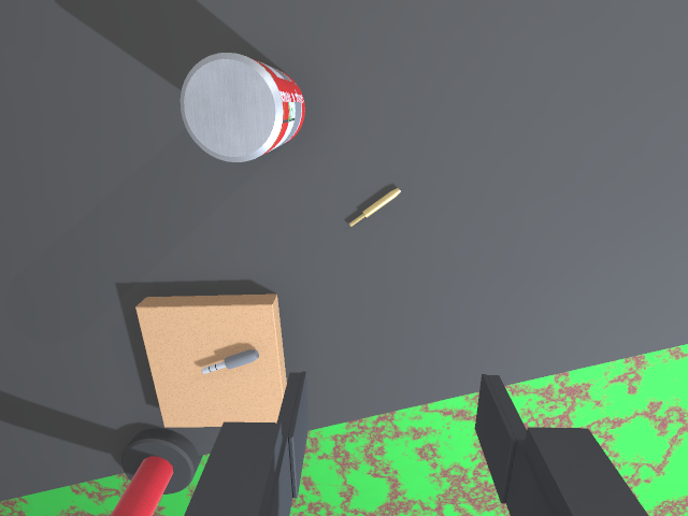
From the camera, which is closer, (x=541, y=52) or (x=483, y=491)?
(x=541, y=52)

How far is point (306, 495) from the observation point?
1.432m

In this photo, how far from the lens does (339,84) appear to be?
1.197 ft

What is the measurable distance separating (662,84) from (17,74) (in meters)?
0.569

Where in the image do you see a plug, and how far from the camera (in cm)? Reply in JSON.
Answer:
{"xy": [376, 205], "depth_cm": 39.4}

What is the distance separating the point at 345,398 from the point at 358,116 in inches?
12.29

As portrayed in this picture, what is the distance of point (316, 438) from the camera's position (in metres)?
1.342

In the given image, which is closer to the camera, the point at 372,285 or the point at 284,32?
the point at 284,32

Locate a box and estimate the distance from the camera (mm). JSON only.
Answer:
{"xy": [206, 342], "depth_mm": 433}

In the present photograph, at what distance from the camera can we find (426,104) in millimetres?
368

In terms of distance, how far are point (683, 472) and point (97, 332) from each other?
1.744m

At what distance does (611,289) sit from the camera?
424mm

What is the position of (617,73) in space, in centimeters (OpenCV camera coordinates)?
(23.5, -15.8, 35.4)

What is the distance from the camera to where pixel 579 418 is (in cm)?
128.0

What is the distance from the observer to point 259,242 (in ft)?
1.375

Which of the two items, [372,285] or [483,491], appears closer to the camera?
[372,285]

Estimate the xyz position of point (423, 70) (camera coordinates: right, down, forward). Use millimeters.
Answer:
(69, -163, 359)

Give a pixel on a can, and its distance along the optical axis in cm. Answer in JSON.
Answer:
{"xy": [240, 106], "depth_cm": 25.9}

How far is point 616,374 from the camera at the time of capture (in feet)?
4.001
